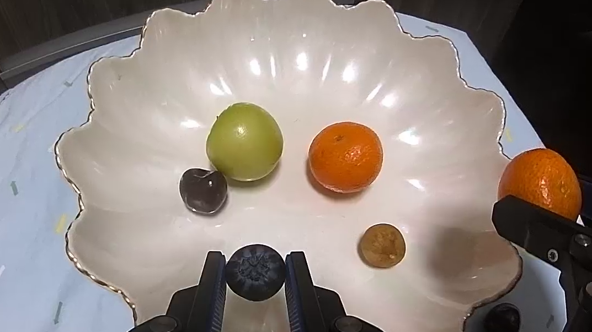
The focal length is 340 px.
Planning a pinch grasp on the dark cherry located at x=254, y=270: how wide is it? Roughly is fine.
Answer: Around 0.02 metres.
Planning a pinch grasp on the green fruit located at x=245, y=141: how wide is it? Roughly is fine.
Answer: Around 0.05 metres.
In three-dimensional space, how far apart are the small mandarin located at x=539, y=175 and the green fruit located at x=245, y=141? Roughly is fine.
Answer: Around 0.16 metres.
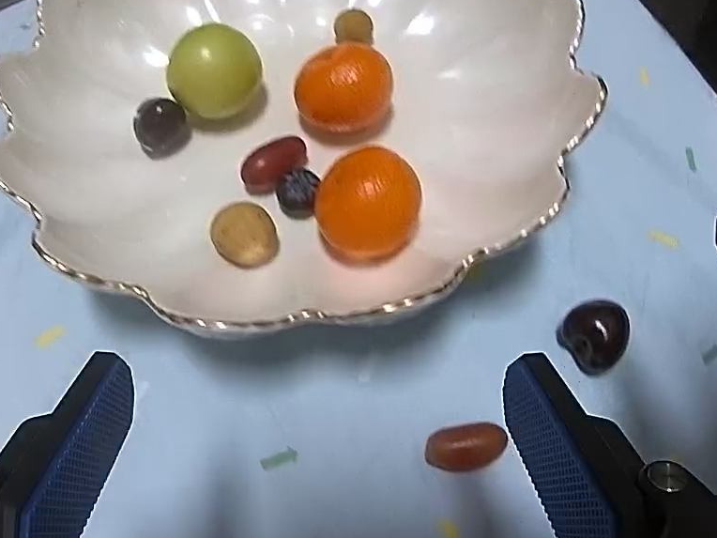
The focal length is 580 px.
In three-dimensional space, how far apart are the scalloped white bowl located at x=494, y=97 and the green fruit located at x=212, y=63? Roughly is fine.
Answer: Around 0.14 metres.
